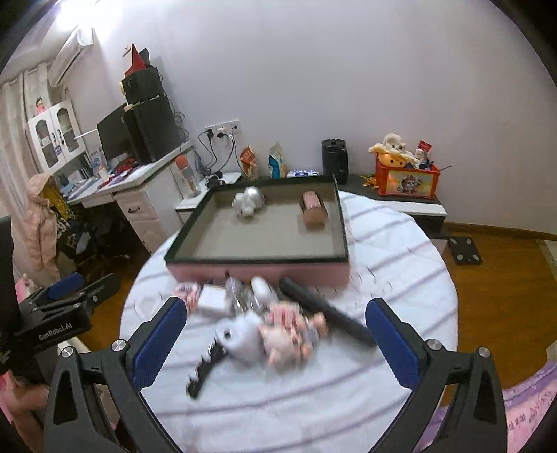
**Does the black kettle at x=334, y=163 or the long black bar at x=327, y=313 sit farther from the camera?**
The black kettle

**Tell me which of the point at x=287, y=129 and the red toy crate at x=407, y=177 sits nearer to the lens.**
The red toy crate at x=407, y=177

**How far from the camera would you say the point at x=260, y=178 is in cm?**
133.8 centimeters

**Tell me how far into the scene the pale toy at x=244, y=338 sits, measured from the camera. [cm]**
20.9 centimeters

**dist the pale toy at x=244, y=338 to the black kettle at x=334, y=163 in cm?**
101.2 centimeters

